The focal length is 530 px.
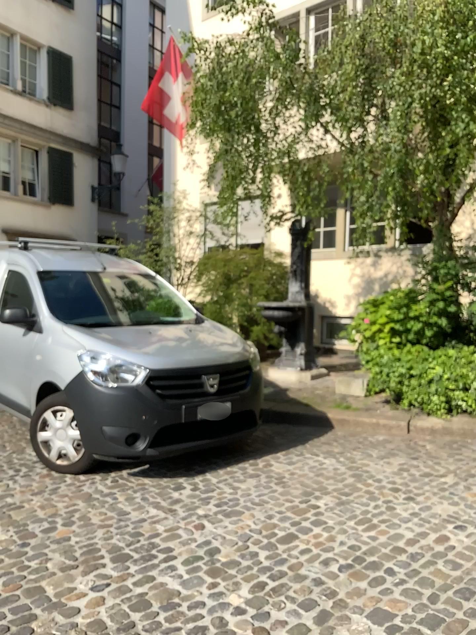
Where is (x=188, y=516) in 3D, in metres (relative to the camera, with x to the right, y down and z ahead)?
(-0.29, 1.16, 3.08)

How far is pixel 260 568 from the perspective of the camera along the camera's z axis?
2523 mm

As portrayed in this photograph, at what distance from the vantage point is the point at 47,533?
114 inches

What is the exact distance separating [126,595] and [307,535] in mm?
997

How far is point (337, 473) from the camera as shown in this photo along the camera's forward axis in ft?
12.3

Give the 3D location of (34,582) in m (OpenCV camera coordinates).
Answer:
(-0.94, 1.23, 2.44)

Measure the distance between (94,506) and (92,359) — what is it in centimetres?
100

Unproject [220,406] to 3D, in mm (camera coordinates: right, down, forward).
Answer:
(-146, 726, 4230)

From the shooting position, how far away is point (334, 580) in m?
2.41

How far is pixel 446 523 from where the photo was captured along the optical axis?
2.98m

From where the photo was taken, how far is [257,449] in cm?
437

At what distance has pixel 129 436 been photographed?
3.64 meters

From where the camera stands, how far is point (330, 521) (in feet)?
9.84

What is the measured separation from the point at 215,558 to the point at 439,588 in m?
1.03

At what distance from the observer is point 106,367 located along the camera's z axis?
3758mm
